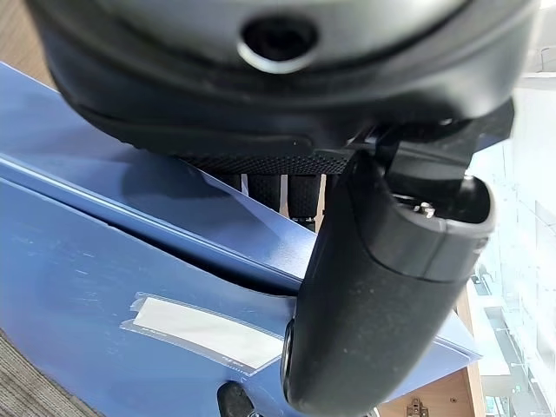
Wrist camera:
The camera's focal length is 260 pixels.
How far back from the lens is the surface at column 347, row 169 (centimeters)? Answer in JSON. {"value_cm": 6.4}
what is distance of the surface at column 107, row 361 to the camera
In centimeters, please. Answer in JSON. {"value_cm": 15.5}
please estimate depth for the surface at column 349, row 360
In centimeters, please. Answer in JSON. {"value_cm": 7.1}
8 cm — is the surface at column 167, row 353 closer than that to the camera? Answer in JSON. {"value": false}
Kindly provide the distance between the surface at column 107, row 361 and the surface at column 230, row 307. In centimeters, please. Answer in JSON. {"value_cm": 11.2}
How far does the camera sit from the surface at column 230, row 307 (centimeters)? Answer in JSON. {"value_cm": 10.1}
